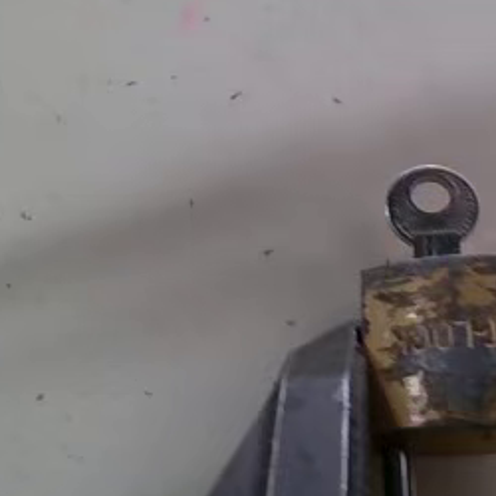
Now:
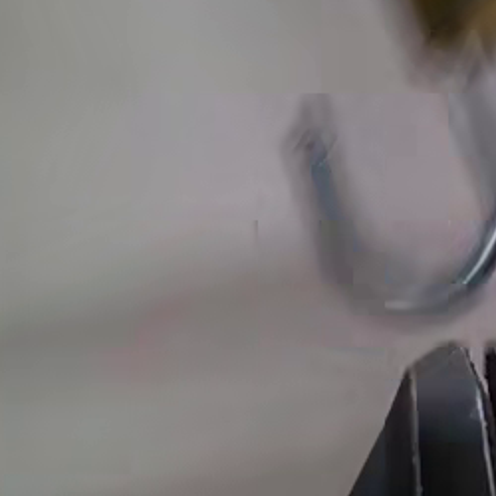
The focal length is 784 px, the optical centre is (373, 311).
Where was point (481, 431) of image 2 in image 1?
on the gripper
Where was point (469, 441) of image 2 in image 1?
on the gripper
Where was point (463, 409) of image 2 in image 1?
on the gripper
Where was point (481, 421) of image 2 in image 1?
on the gripper
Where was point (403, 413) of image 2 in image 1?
on the gripper
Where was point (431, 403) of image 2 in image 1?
on the gripper
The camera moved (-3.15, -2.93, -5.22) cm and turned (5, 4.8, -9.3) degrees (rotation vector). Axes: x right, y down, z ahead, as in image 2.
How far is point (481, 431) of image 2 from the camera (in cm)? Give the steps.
In image 1: it moves with the camera, so can't triangulate
Depth ≈ 7.5 cm
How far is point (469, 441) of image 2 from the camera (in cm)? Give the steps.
In image 1: it moves with the camera, so can't triangulate
Depth ≈ 7.3 cm
